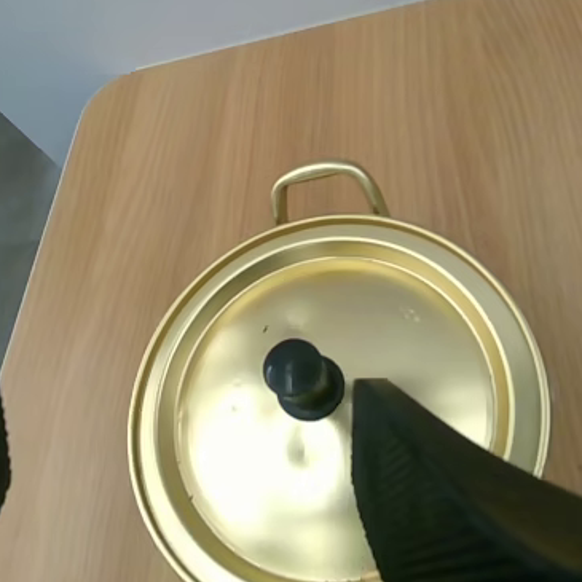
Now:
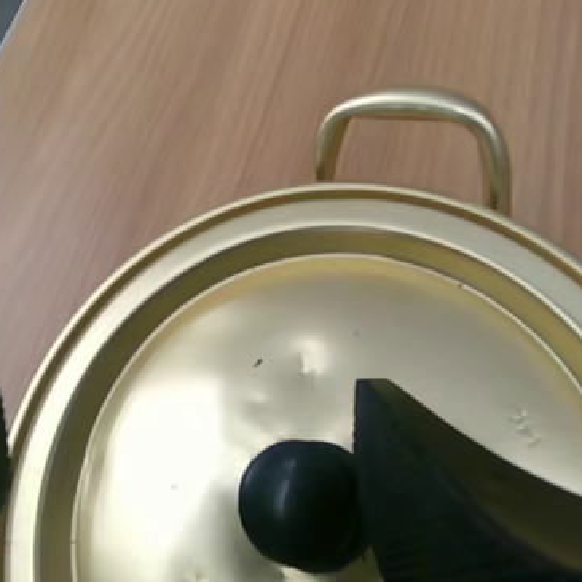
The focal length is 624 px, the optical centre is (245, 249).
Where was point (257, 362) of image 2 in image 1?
[265, 329]
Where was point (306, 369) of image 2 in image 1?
[293, 326]
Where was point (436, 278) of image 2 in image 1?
[356, 260]
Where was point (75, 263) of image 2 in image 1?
[137, 338]
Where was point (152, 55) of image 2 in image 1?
[160, 190]
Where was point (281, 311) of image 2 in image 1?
[273, 301]
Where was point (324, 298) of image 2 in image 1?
[296, 288]
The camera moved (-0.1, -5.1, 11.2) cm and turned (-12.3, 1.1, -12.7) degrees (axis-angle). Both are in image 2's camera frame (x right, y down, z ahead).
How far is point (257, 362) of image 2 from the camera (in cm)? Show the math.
Same point in image 1: (265, 329)
Lens distortion: small
Without the rotation = (265, 329) rotated by (12.3, -1.1, 12.7) degrees = (250, 197)
Disparity in y = 197 − 362 = -165 px
Pixels from centre = 197 − 249 = -52 px
Depth = (focal length × move down − pixels from centre × move ahead) / disparity = (624 × (-5.1) − (-52) × 11.2) / (-165) = (-3182.4 − (-582.4)) / (-165) = -2600 / (-165) = 15.8 cm
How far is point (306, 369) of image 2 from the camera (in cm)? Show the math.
Same point in image 1: (293, 326)
Lens distortion: small
Without the rotation = (293, 326) rotated by (12.3, -1.1, 12.7) degrees = (278, 200)
Disparity in y = 200 − 369 = -169 px
Pixels from centre = 200 − 249 = -49 px
Depth = (focal length × move down − pixels from centre × move ahead) / disparity = (624 × (-5.1) − (-49) × 11.2) / (-169) = (-3182.4 − (-548.8)) / (-169) = -2633.6 / (-169) = 15.6 cm
